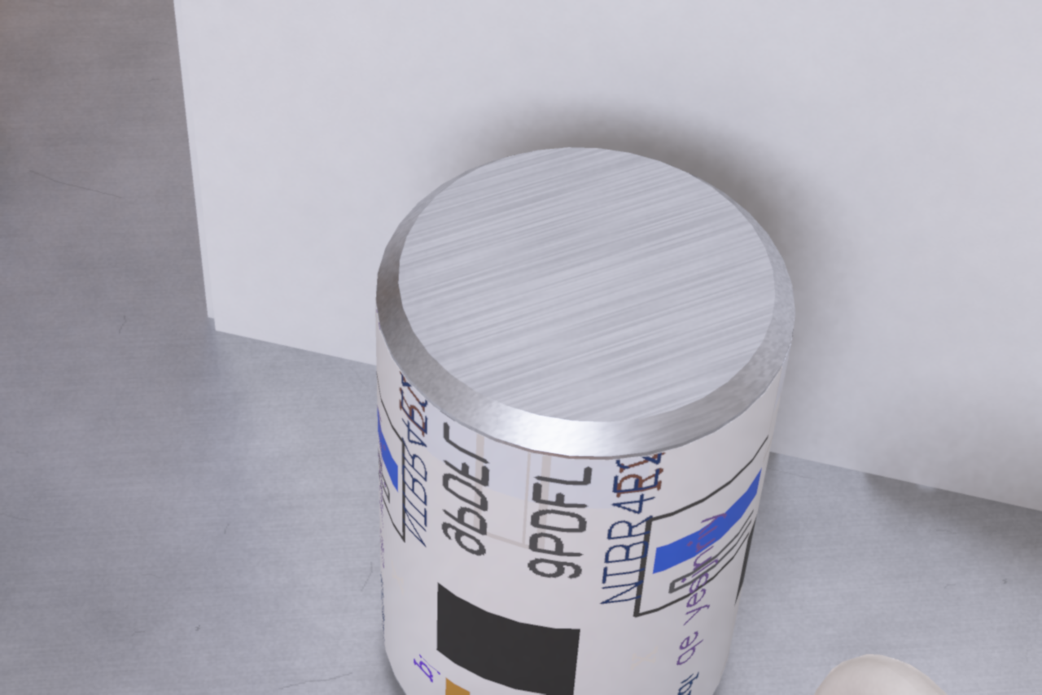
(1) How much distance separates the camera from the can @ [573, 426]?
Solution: ~0.35 m
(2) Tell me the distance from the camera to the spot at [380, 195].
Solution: ~0.46 m
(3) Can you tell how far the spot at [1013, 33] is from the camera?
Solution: ~0.39 m
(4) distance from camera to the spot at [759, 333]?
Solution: ~0.36 m
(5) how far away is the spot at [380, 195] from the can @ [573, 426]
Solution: ~0.12 m
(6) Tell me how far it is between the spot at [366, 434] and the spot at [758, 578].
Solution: ~0.10 m
